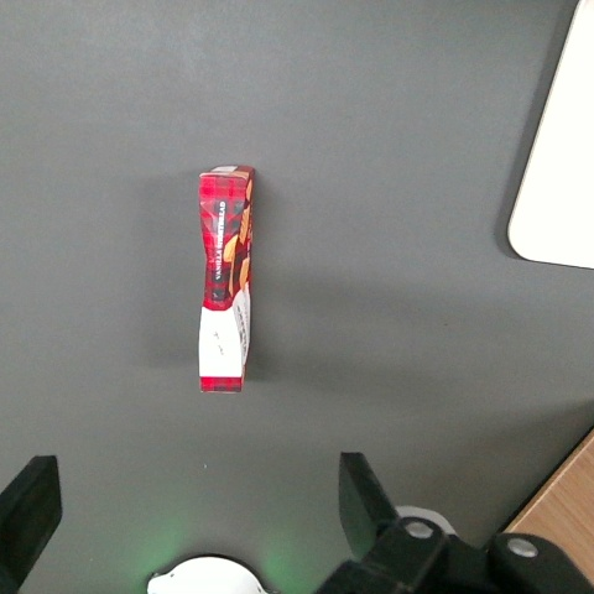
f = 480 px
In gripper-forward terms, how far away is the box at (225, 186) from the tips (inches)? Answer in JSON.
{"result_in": 10.5}
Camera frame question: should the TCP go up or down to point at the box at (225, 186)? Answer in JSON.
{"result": "up"}
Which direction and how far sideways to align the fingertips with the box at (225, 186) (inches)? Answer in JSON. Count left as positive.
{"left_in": -0.4}
